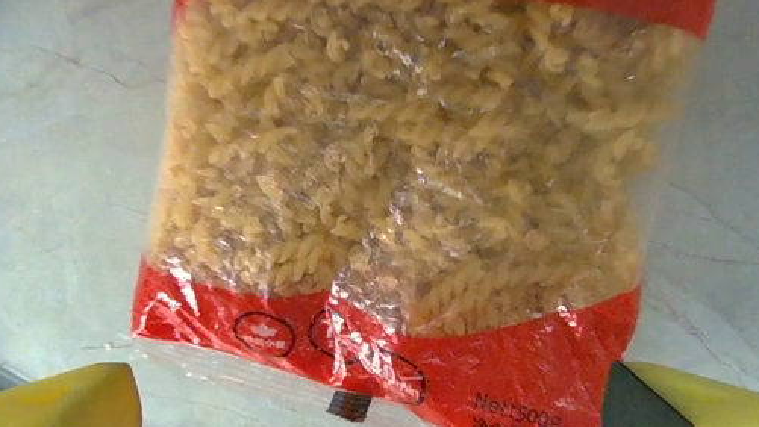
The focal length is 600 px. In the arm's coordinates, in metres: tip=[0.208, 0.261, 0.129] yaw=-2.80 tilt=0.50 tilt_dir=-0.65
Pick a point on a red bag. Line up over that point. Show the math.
Red bag: pixel (446, 8)
Where the gripper would land: (456, 272)
Offset right in the image ≈ -0.001 m
Offset up in the image ≈ 0.076 m
Image right, in the arm's axes = (cos(yaw), sin(yaw)) = (cos(-2.80), sin(-2.80)) = (-0.942, -0.335)
Image up, in the arm's axes = (-sin(yaw), cos(yaw)) = (0.335, -0.942)
Move = offset right * image right + offset up * image up = -0.001 * (-0.942, -0.335) + 0.076 * (0.335, -0.942) = (0.026, -0.071) m
Target = tip + move = (0.208, 0.261) + (0.026, -0.071) = (0.234, 0.190) m
Distance to move = sqrt(0.026^2 + (-0.071)^2) = 0.076 m
Already lined up (within 0.02 m)? 0.076 >= 0.02, so no
